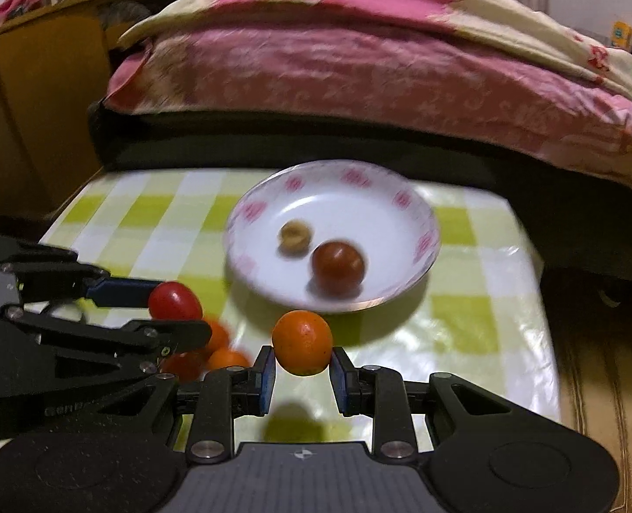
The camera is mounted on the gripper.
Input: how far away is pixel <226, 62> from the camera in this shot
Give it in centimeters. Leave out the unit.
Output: 31.5
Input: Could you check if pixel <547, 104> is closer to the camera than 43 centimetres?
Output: Yes
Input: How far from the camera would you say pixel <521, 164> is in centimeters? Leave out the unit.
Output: 31.0
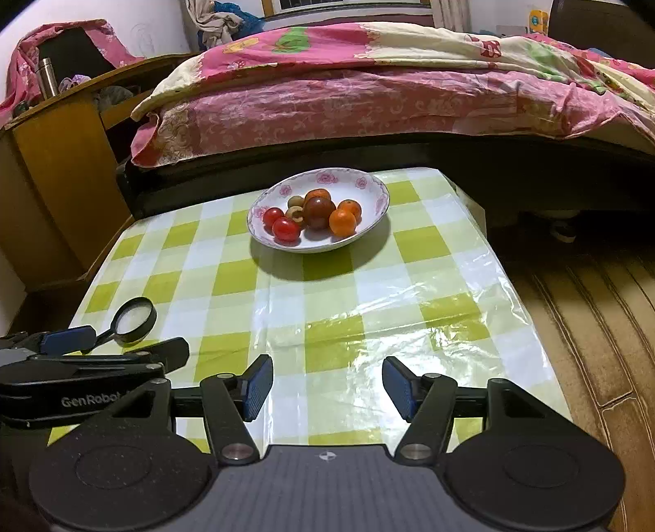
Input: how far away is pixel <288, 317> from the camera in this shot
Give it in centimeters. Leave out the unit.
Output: 30.0
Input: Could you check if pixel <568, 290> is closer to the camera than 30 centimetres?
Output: No
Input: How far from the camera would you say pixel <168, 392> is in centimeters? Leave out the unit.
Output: 7.4
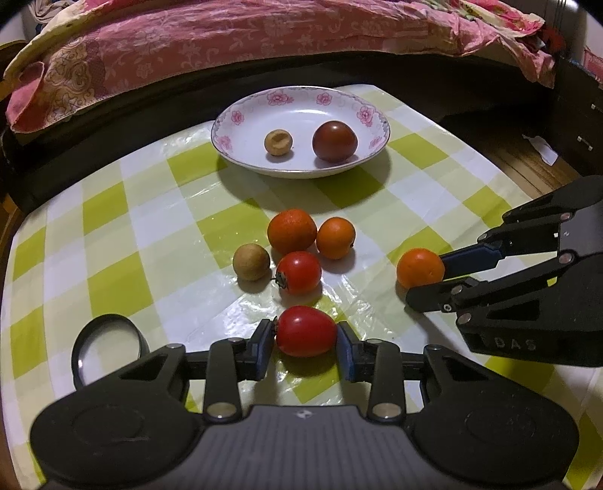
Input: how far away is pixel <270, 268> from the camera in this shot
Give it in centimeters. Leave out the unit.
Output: 20.2
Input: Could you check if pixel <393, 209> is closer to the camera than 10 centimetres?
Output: No
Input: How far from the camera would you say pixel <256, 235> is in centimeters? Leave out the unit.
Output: 22.0
